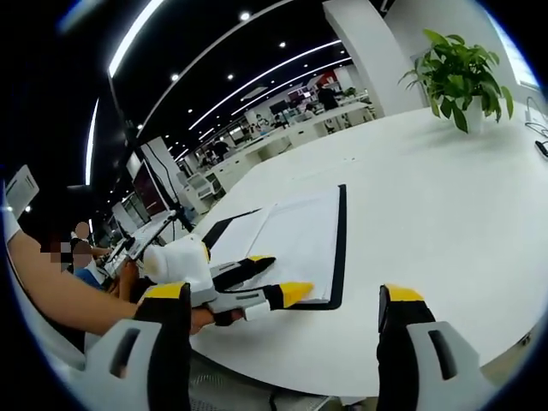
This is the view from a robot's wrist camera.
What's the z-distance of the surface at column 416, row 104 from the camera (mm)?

1793 millimetres

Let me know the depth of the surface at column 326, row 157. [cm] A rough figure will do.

68 centimetres

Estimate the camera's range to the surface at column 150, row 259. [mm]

140 millimetres

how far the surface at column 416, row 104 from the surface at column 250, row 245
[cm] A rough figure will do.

304 centimetres

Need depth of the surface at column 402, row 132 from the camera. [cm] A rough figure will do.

55 centimetres

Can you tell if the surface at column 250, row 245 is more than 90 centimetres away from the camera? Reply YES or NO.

NO

